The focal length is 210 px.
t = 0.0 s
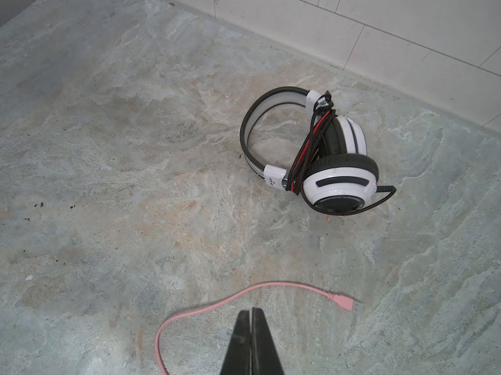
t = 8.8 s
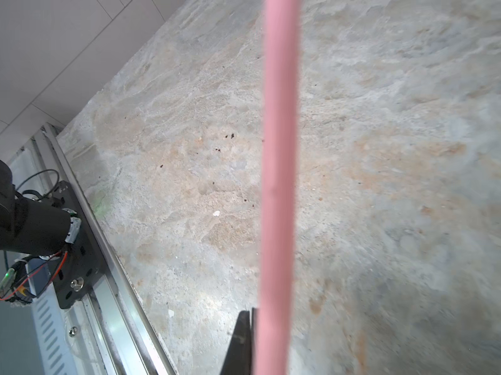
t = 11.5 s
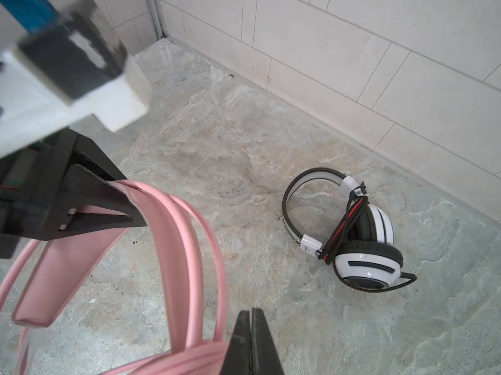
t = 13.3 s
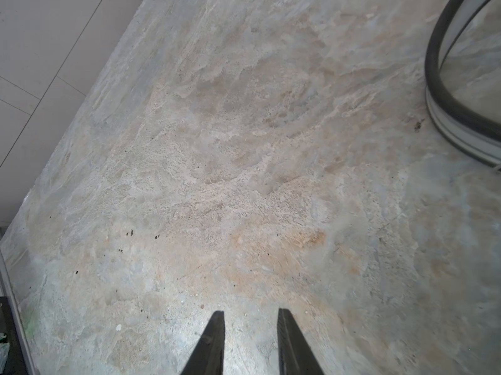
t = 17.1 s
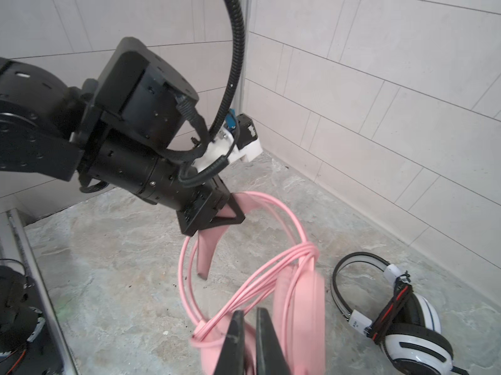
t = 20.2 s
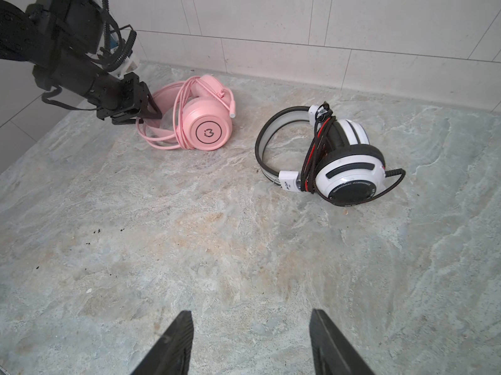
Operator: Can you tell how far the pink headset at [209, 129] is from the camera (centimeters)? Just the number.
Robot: 43.5
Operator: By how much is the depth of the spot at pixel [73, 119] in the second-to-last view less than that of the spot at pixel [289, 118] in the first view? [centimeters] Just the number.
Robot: 23.1
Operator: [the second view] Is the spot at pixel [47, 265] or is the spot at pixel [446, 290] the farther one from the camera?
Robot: spot at pixel [47, 265]
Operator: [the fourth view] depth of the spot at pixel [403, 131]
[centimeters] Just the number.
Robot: 17.5
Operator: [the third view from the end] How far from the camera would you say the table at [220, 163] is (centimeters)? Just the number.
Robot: 24.7
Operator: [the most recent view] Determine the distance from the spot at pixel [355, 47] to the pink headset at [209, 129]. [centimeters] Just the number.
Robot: 36.7
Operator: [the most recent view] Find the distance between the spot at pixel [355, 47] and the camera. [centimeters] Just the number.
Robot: 48.8
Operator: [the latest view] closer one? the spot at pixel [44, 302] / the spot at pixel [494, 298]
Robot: spot at pixel [494, 298]
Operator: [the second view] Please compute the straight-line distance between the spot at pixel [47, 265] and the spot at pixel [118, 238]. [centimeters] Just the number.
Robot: 10.2
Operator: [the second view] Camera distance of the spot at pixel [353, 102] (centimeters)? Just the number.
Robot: 24.9
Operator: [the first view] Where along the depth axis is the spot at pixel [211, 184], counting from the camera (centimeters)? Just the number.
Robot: 35.6
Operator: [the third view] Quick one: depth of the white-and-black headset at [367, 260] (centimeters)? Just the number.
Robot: 31.0
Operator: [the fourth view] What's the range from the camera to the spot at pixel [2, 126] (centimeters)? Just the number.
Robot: 44.1
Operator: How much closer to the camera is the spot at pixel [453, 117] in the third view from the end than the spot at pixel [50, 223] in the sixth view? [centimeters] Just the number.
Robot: 28.3
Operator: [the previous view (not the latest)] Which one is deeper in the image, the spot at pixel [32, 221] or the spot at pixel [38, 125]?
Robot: spot at pixel [32, 221]
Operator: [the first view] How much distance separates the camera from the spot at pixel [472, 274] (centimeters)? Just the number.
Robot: 32.0
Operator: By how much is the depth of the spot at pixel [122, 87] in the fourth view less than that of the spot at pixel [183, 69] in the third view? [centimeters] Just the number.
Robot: 20.9
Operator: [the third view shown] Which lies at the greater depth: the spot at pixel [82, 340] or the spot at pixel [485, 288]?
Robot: spot at pixel [485, 288]
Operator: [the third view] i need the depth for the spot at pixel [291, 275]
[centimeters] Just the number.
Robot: 37.9
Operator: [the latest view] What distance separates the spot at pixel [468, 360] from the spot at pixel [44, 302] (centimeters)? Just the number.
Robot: 60.8
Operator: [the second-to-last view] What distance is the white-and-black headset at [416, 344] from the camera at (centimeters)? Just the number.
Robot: 33.4
